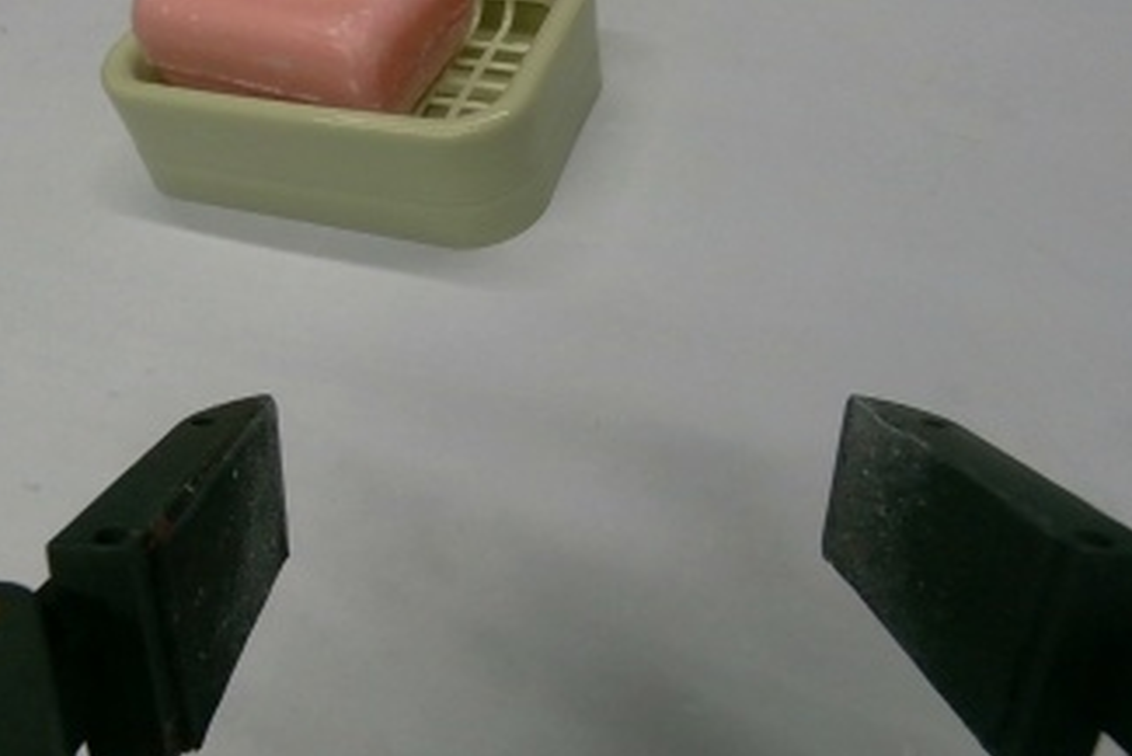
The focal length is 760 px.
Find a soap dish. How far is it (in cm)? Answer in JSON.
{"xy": [440, 175], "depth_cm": 17.5}
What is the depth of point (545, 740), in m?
0.13
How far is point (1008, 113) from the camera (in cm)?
19.4
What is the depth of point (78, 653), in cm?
6.7
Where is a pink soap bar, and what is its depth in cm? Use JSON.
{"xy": [353, 54], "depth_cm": 17.4}
